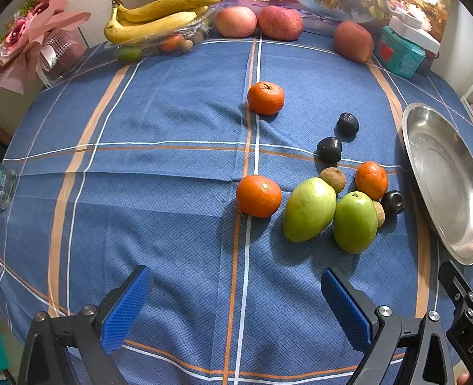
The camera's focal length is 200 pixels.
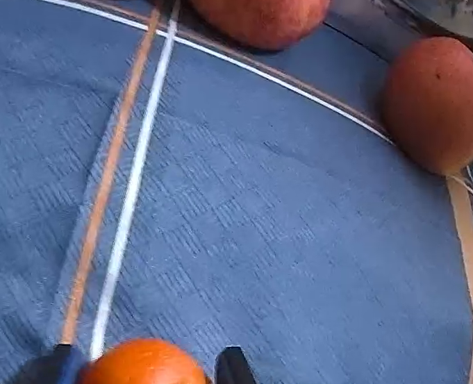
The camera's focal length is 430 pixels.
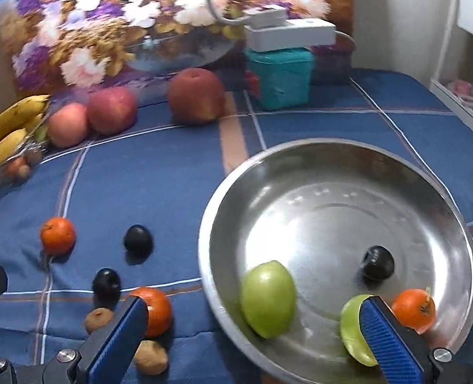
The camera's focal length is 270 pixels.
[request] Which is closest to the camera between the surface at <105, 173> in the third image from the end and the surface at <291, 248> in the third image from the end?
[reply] In the depth comparison of the surface at <105, 173> in the third image from the end and the surface at <291, 248> in the third image from the end, the closer one is the surface at <291, 248> in the third image from the end.
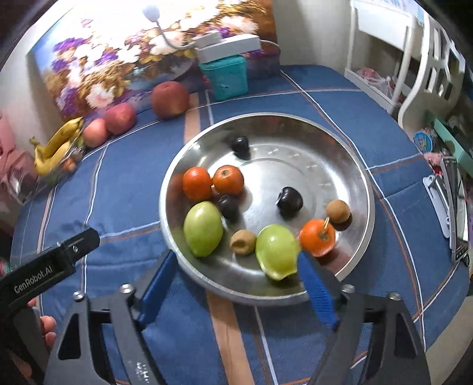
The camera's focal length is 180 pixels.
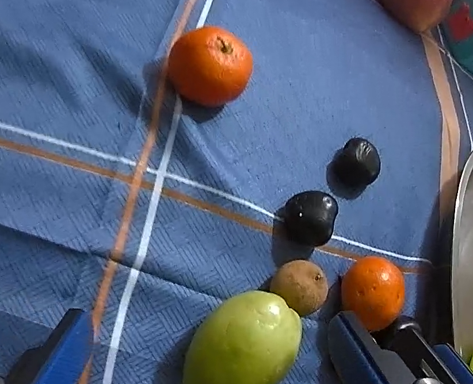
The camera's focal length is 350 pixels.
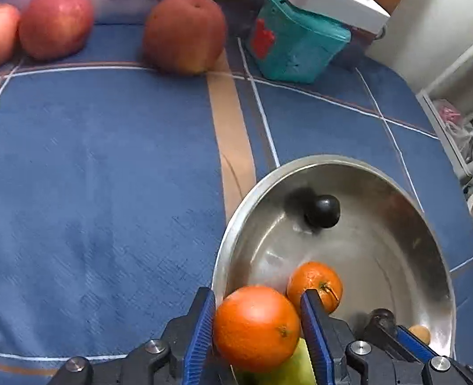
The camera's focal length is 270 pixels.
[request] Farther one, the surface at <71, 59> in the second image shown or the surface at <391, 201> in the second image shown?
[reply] Between the surface at <71, 59> in the second image shown and the surface at <391, 201> in the second image shown, the one lying at greater depth is the surface at <391, 201> in the second image shown.
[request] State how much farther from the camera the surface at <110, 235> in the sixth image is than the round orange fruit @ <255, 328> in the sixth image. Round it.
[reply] The extra depth of the surface at <110, 235> in the sixth image over the round orange fruit @ <255, 328> in the sixth image is 0.05 m.
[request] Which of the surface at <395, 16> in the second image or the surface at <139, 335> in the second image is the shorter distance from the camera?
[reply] The surface at <395, 16> in the second image and the surface at <139, 335> in the second image differ in depth, and the closer of them is the surface at <139, 335> in the second image.
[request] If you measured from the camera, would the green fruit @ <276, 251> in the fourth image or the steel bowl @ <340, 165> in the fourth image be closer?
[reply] Measured from the camera, the closer of the green fruit @ <276, 251> in the fourth image and the steel bowl @ <340, 165> in the fourth image is the green fruit.
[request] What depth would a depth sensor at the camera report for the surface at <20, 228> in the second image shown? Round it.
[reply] The distance from the camera to the surface at <20, 228> in the second image shown comes out to 0.12 m.
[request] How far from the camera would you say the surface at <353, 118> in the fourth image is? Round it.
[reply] The distance from the camera to the surface at <353, 118> in the fourth image comes out to 0.26 m.
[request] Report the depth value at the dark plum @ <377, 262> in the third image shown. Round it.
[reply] The depth of the dark plum @ <377, 262> in the third image shown is 0.18 m.
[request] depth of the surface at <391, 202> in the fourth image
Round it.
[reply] In camera coordinates, the surface at <391, 202> in the fourth image has a depth of 0.18 m.
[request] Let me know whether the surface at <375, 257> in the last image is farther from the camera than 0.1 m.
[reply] Yep
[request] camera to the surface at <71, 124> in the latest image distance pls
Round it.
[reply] From where the picture was taken, the surface at <71, 124> in the latest image is about 0.17 m away.
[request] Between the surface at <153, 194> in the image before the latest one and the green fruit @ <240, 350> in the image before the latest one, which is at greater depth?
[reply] Of the surface at <153, 194> in the image before the latest one and the green fruit @ <240, 350> in the image before the latest one, the more remote from the camera is the surface at <153, 194> in the image before the latest one.
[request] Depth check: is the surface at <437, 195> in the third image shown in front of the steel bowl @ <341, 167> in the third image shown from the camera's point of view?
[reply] Yep
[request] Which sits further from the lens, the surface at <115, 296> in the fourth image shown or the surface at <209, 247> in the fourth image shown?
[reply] Of the surface at <209, 247> in the fourth image shown and the surface at <115, 296> in the fourth image shown, the camera is farther from the surface at <209, 247> in the fourth image shown.
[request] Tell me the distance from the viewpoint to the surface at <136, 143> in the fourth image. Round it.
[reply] The surface at <136, 143> in the fourth image appears at a camera distance of 0.30 m.
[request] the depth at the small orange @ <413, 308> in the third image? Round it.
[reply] The distance between the lens and the small orange @ <413, 308> in the third image is 0.15 m.
